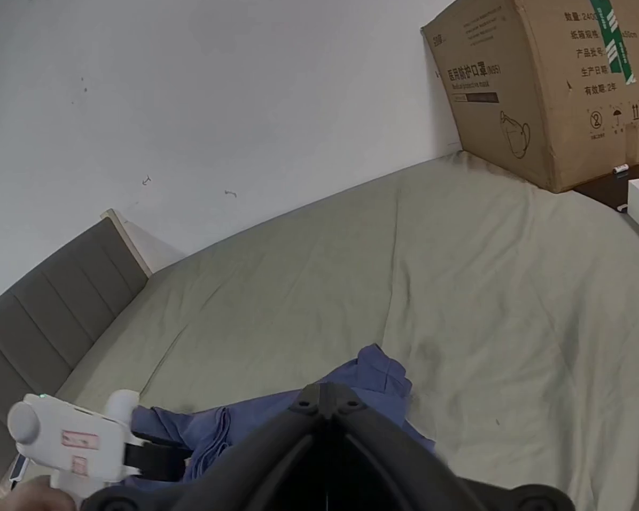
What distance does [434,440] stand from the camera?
24.8 cm

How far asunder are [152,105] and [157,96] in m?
0.044

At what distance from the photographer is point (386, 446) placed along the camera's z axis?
67mm

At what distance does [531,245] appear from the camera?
42.8 centimetres

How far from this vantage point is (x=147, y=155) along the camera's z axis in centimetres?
111.9

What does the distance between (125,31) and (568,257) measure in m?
1.599

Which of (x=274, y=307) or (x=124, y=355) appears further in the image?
(x=124, y=355)

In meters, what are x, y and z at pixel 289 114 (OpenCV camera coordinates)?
(-0.111, -0.524, 1.048)

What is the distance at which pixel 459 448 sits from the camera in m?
0.229

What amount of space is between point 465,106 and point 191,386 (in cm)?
109.3

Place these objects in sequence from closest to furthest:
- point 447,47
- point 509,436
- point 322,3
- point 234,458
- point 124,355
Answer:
point 234,458, point 509,436, point 124,355, point 447,47, point 322,3

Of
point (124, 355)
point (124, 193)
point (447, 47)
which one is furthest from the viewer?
point (124, 193)

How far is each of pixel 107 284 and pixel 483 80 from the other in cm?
150.7

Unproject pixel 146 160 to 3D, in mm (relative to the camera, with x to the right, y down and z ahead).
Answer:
(-744, -410, 1129)

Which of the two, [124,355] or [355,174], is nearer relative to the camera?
[124,355]

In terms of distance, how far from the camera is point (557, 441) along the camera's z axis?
0.183 meters

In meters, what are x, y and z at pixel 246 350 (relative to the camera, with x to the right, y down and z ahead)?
(-0.130, 0.167, 0.509)

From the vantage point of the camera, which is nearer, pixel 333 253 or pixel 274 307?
pixel 274 307

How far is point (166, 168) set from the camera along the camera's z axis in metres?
1.146

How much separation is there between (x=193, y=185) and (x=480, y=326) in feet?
3.844

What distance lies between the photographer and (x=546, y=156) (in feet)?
1.715

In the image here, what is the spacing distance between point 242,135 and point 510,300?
41.46 inches

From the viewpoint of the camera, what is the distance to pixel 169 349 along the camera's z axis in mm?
616
